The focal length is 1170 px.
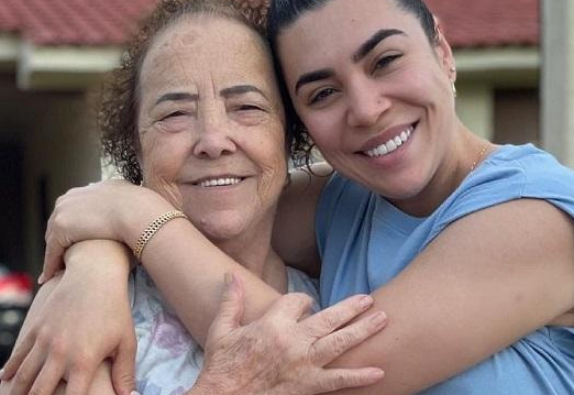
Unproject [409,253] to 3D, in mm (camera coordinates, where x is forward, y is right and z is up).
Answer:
(2223, 233, -107)

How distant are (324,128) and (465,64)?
26.7 ft

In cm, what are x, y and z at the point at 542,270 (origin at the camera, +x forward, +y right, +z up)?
(201, 44, -13)

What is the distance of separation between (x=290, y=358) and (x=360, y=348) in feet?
0.40

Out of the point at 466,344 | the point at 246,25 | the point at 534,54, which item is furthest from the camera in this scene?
the point at 534,54

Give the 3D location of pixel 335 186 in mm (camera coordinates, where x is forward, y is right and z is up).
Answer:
(2649, 111, 25)

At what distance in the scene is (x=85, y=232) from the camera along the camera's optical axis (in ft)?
7.41

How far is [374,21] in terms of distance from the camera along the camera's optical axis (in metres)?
2.15

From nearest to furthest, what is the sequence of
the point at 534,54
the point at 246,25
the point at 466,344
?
the point at 466,344 < the point at 246,25 < the point at 534,54

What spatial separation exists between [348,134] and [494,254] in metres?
0.40

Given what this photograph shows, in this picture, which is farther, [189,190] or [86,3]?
[86,3]

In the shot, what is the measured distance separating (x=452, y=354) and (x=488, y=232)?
0.22 meters

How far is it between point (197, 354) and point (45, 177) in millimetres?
14961

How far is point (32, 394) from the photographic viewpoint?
2.11m

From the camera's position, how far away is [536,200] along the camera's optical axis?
2027 millimetres

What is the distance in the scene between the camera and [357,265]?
235cm

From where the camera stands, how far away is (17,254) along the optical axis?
21.4 metres

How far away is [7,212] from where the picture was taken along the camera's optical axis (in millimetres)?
21489

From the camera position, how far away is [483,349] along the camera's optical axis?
2.02 meters

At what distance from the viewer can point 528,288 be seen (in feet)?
6.59

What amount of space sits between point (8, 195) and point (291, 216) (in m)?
19.7

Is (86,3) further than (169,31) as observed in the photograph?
Yes

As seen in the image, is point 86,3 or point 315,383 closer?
point 315,383
